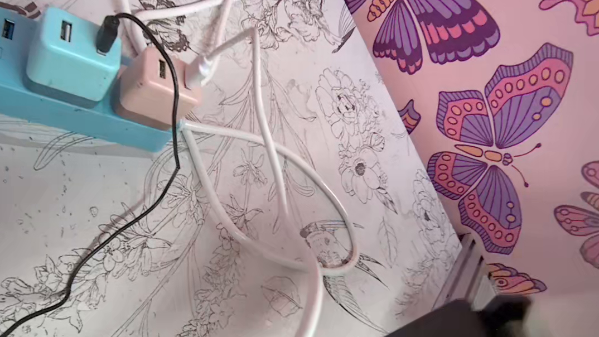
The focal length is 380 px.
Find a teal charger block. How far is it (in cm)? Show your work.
Position in the image: (71, 68)
Opposite edges: (59, 90), (89, 22)
Span in pixels = sqrt((89 - 59)^2 + (90 - 22)^2) = 74 px
Real span ≈ 3.8 cm
Depth = focal length * real span / span in pixels = 380 * 3.8 / 74 = 19.5 cm
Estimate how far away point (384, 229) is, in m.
0.473
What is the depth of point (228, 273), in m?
0.307
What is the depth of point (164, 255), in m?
0.276
